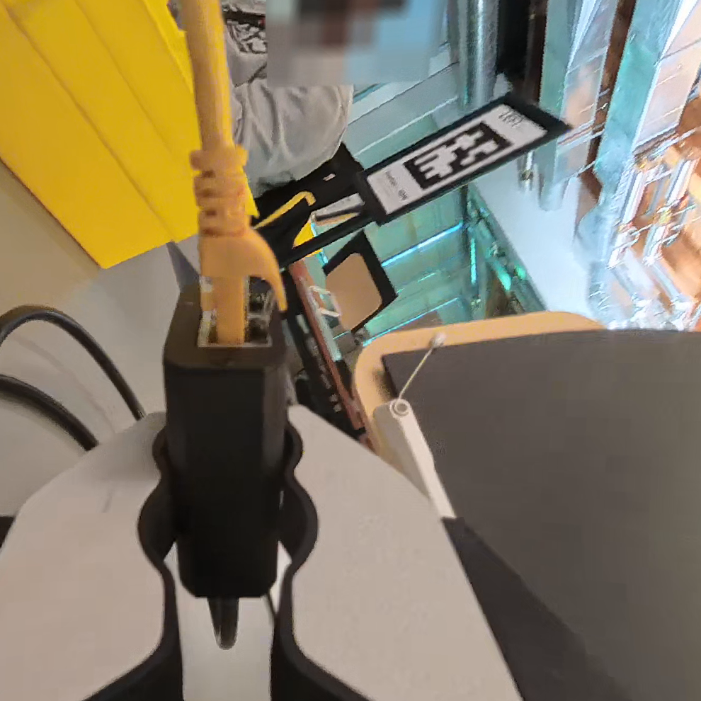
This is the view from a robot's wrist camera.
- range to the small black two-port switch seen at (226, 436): 94 mm
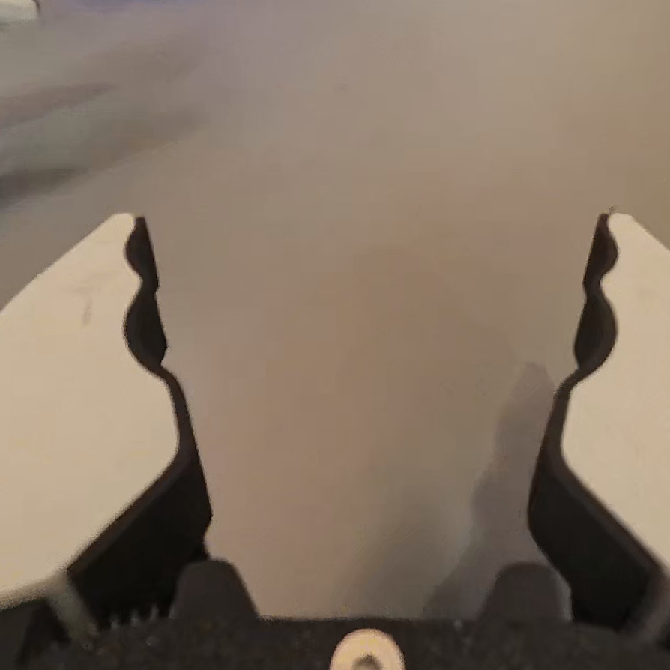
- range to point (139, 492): 72 mm
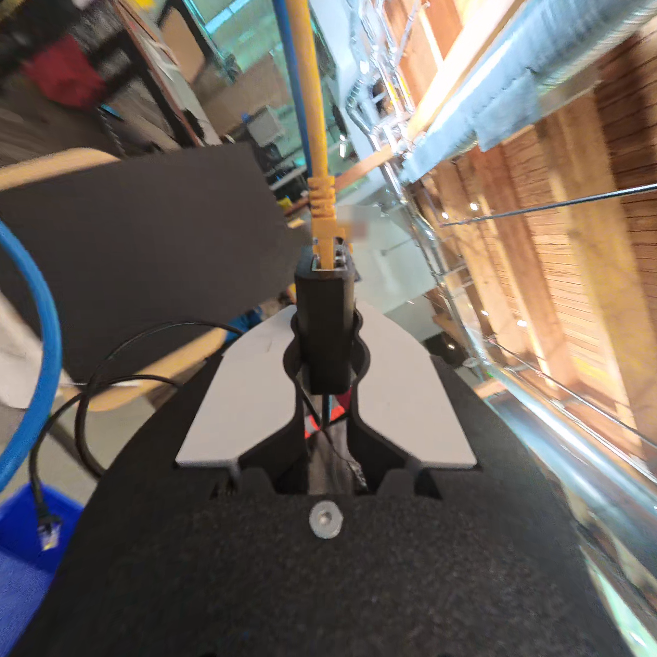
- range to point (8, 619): 324 mm
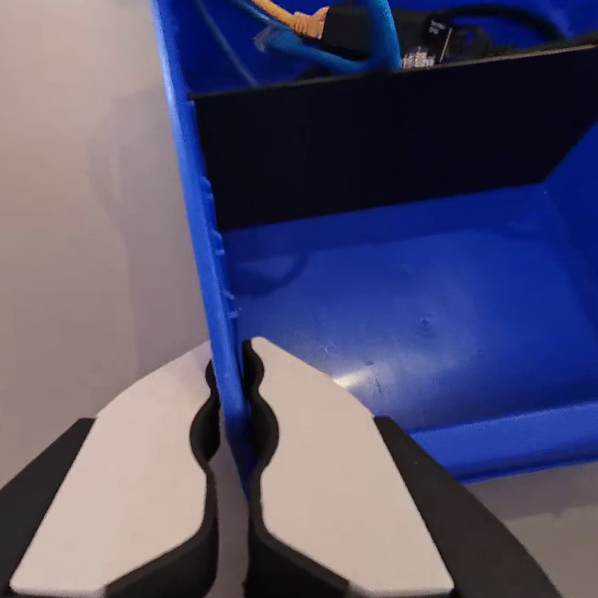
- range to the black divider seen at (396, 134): 220 mm
